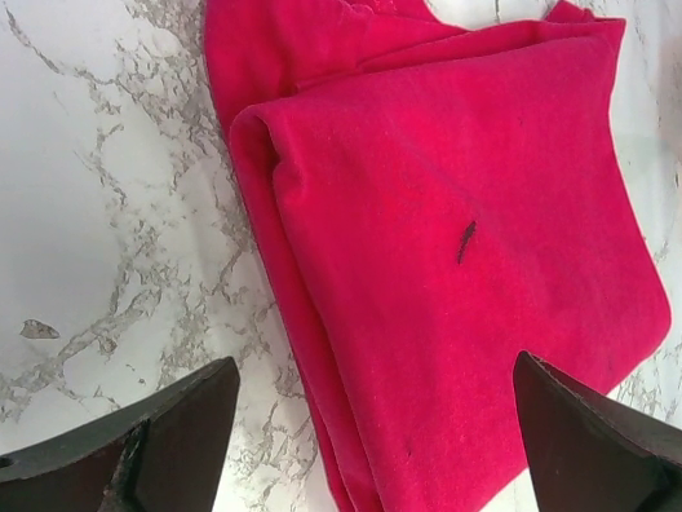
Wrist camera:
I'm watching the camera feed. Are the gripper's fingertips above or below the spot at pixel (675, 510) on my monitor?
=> above
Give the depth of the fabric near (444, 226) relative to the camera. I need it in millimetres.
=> 200
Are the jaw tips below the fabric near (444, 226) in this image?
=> yes
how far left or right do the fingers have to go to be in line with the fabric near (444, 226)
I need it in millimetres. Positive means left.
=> -28
